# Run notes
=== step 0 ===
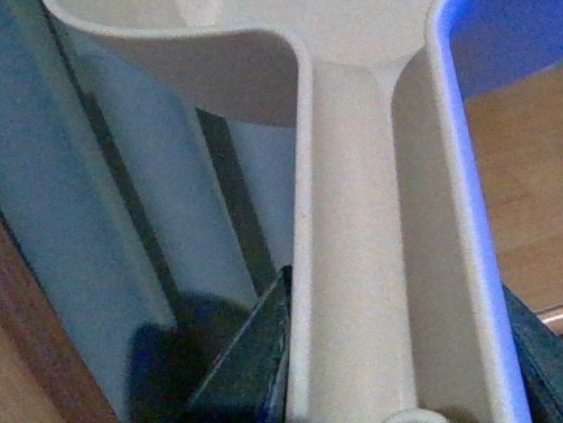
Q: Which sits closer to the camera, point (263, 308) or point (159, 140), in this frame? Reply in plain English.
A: point (263, 308)
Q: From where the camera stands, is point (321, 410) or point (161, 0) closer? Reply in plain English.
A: Point (321, 410) is the nearer one.
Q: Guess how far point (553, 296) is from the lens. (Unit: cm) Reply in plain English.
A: 45.5 centimetres or so.
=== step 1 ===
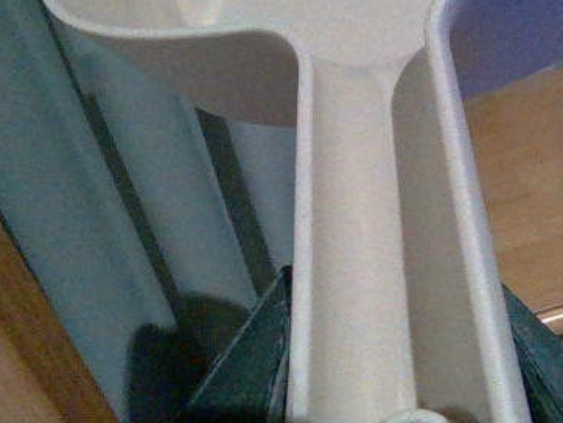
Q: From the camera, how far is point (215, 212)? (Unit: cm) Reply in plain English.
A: About 80.4 centimetres.
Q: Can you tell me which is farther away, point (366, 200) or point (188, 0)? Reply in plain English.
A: Point (188, 0) is the farther one.
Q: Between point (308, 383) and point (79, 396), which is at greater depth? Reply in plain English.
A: point (79, 396)
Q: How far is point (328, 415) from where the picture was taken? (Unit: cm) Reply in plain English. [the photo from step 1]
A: It's roughly 7.7 centimetres from the lens.
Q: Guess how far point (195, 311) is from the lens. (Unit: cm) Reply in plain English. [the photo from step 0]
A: It's 85.6 centimetres away.
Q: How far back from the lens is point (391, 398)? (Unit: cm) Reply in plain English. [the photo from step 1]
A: That's 8.8 centimetres.
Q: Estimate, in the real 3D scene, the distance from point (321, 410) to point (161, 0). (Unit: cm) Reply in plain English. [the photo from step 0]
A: Straight line: 20.4 centimetres.
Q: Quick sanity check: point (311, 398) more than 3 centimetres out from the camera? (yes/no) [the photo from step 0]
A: yes
